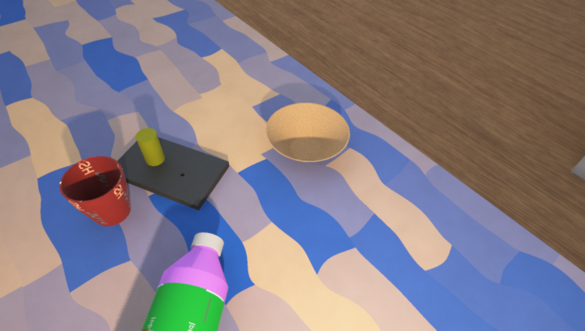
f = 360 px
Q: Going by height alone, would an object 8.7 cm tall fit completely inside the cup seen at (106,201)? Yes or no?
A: No.
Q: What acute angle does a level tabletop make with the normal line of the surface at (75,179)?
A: About 7°.
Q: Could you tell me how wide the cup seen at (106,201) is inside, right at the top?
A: About 5.7 cm.
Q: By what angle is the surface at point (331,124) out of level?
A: About 49°.
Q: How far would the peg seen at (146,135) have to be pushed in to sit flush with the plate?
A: About 4.3 cm.
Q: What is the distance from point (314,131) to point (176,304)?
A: About 29.1 cm.
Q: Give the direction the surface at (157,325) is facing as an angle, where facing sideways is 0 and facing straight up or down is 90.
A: About 69°.
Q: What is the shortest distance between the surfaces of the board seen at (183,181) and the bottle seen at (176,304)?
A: About 5.6 cm.
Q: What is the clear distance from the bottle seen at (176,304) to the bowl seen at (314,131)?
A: About 12.7 cm.
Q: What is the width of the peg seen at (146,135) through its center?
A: About 2.4 cm.
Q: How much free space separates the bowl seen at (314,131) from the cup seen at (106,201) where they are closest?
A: About 16.7 cm.
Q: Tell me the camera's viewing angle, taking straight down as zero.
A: About 40°.
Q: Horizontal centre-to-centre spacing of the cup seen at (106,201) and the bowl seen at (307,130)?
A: About 24.9 cm.
